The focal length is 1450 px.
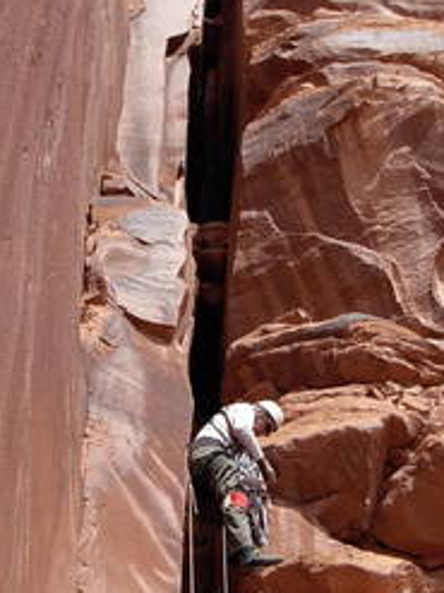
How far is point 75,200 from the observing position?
267 inches

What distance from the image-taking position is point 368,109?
11.6m

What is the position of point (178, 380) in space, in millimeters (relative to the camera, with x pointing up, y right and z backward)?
(-459, -235, -7964)

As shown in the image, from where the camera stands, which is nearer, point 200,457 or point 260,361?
point 200,457

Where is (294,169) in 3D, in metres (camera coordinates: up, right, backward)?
(1.01, 0.57, -11.47)

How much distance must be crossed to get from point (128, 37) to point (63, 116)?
6131mm

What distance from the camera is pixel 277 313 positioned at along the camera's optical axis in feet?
34.4

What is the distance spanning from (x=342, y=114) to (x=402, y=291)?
6.25ft

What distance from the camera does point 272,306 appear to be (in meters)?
10.6

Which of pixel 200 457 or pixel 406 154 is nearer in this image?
pixel 200 457

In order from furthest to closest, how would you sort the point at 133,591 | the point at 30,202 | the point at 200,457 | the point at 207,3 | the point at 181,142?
the point at 207,3 > the point at 181,142 > the point at 200,457 > the point at 133,591 > the point at 30,202

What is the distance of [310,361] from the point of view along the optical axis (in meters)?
9.71

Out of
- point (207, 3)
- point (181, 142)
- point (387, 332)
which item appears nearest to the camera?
point (387, 332)

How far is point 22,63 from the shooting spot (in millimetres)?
4512

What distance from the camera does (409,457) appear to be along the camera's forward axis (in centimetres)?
851

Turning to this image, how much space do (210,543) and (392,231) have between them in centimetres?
360

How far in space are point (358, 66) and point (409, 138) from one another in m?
1.29

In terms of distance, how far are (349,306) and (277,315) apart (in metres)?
0.53

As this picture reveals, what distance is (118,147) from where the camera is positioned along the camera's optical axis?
11162 millimetres

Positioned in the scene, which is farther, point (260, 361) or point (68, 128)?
point (260, 361)

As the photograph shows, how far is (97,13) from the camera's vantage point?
7728mm

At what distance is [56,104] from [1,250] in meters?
1.42

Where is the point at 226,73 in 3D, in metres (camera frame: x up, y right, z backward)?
(2.44, 0.05, -15.76)
